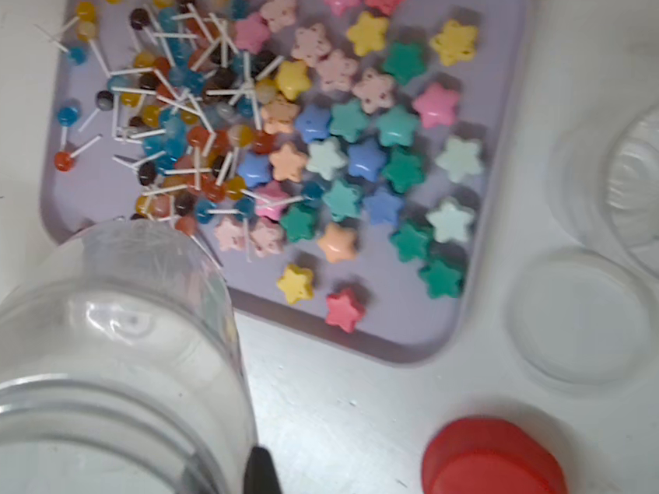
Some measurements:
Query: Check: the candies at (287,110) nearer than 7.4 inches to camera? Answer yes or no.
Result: no
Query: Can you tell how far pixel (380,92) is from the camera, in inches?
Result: 12.0 inches
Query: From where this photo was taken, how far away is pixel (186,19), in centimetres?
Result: 32.9 centimetres
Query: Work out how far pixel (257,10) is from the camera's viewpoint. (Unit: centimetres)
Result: 32.2 centimetres
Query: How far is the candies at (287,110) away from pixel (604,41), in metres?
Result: 0.164 metres
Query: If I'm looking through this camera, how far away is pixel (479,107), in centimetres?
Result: 30.8 centimetres
